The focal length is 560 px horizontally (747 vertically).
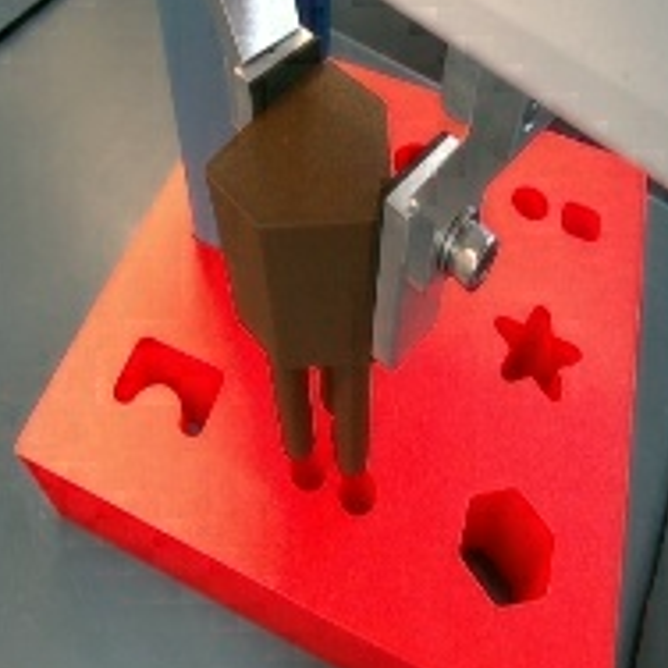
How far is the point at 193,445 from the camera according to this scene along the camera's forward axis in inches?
8.50

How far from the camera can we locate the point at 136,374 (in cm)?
24.1

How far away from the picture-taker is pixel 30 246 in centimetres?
32.4

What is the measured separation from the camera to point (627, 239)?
27.7 centimetres

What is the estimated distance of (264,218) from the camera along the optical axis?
12.0 centimetres

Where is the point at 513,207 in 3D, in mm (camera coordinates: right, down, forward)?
(90, -47, 284)

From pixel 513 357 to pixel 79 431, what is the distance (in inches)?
7.70

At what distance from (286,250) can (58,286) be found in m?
0.239

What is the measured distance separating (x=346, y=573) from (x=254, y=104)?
0.409 ft

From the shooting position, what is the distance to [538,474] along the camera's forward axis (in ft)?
0.715

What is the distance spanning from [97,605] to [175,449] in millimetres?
72

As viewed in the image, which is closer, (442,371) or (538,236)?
(442,371)

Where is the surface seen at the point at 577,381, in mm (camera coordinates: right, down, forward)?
(103, 15, 238)

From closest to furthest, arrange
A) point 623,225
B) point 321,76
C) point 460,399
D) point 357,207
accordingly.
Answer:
point 357,207 < point 321,76 < point 460,399 < point 623,225

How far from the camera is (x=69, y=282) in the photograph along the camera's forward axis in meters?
0.314

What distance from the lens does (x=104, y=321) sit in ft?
0.791

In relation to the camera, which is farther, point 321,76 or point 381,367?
point 381,367

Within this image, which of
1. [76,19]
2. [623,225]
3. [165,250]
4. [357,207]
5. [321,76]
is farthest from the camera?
[76,19]

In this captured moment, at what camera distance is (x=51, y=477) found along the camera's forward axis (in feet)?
0.703

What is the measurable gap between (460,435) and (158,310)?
136 millimetres

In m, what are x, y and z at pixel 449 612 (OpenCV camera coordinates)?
(0.041, 0.074, 0.192)

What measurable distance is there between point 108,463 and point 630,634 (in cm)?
22.7

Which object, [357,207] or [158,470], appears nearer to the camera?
[357,207]
